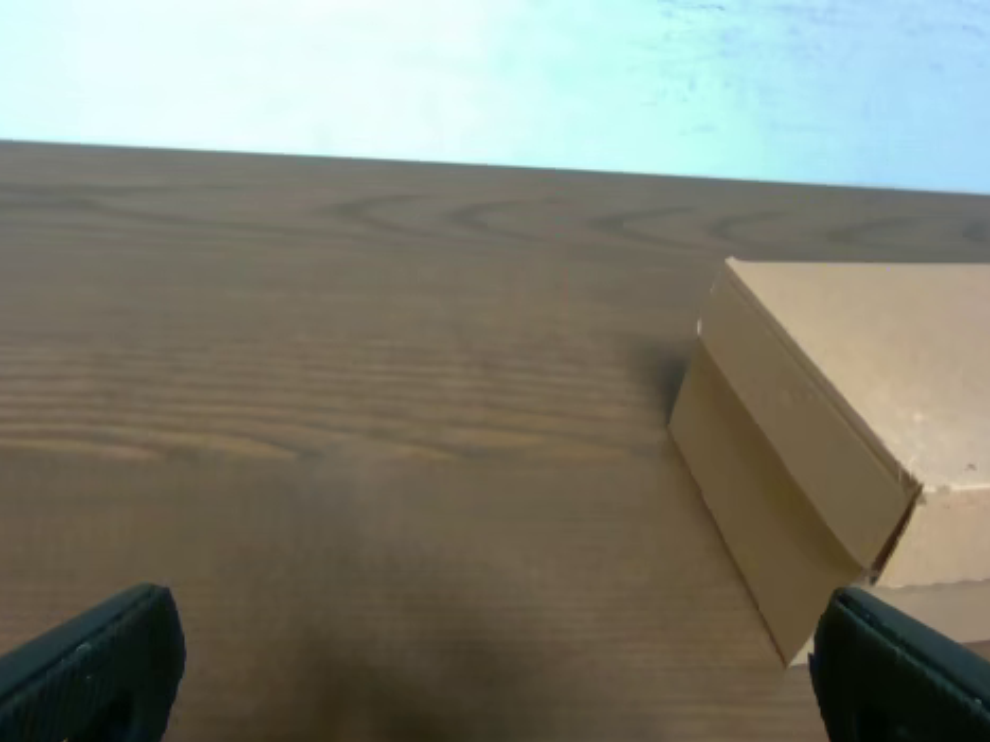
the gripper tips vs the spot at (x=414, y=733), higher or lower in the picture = higher
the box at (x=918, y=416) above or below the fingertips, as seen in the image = above
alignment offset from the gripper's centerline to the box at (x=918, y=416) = 5.4 in to the right; 1.3 in down
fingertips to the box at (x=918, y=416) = 7.3 in
